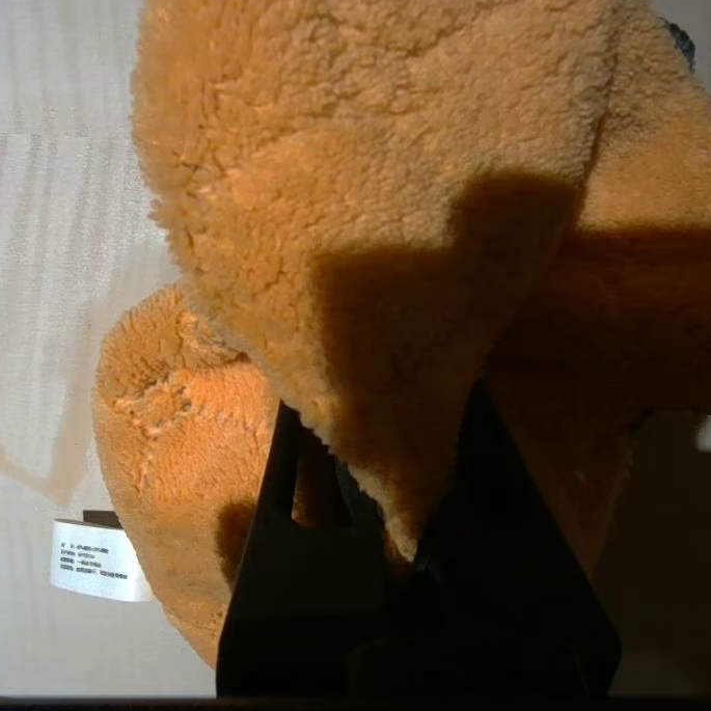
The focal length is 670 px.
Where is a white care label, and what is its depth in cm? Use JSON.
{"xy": [96, 563], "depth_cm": 23.3}
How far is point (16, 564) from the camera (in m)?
0.238
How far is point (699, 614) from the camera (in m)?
0.205
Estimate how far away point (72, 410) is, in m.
0.231
